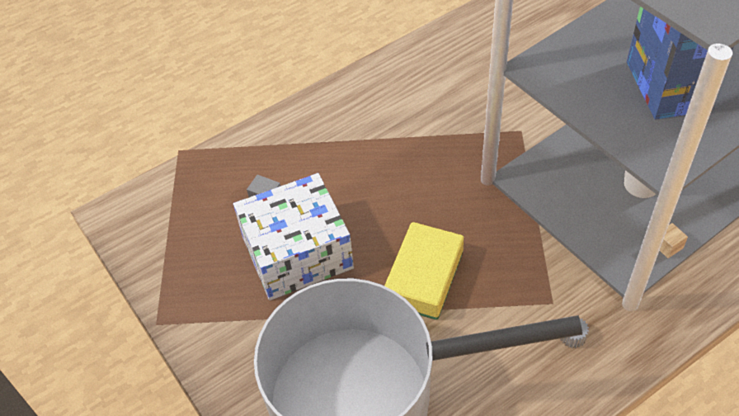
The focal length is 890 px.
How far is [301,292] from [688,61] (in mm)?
507

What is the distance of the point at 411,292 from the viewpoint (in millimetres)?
1133

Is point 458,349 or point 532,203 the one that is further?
point 532,203

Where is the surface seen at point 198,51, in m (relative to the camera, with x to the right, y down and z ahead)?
(-0.549, -0.502, 2.864)

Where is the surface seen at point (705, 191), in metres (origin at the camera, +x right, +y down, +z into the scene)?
(0.470, -0.022, 1.247)

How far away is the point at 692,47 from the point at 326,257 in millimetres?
508

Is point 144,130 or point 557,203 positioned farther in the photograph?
point 144,130

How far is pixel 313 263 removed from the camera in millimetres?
1159

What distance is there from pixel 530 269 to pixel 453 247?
0.366 feet

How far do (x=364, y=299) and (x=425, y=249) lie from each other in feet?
0.43

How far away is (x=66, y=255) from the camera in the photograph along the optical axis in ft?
7.88

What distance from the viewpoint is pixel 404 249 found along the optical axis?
1173 millimetres

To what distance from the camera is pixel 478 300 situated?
3.829 feet

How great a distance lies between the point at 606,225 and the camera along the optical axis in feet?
4.00

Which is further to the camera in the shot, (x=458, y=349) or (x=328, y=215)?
(x=328, y=215)

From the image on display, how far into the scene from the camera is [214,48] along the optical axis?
2870 mm

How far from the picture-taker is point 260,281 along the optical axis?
120.1 cm

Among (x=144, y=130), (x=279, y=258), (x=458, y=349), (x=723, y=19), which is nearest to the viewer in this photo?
(x=723, y=19)

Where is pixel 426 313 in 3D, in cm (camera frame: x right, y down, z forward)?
(7.4, 13.5, 114.5)

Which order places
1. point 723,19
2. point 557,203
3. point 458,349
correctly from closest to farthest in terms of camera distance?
1. point 723,19
2. point 458,349
3. point 557,203

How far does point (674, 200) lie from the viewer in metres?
0.96

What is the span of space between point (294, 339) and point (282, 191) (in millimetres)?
204

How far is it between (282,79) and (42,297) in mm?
967
